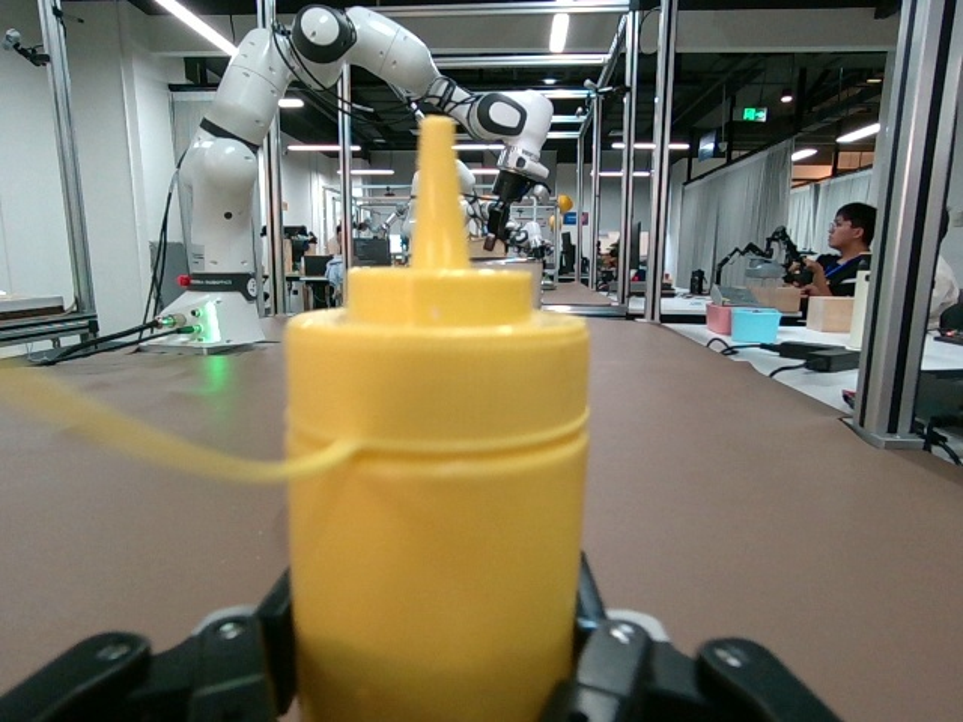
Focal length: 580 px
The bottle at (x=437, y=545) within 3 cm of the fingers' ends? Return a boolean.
False
